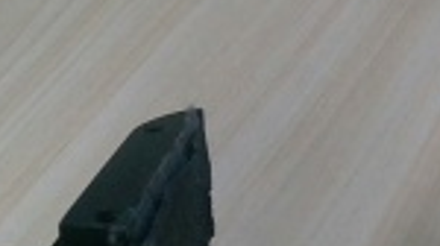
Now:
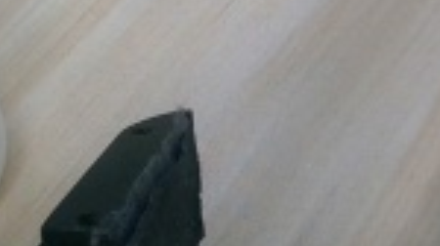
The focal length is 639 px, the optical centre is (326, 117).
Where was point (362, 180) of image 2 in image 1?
out of view
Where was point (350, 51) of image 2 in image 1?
out of view
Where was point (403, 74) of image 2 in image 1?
out of view
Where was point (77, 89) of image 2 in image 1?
out of view
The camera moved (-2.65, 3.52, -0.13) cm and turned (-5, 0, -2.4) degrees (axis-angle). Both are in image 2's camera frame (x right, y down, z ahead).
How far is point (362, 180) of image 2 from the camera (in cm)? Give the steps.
Match in image 1: out of view, so can't triangulate
Depth: about 14.3 cm
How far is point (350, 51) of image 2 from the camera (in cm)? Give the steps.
Match in image 1: out of view, so can't triangulate
Depth: about 15.9 cm
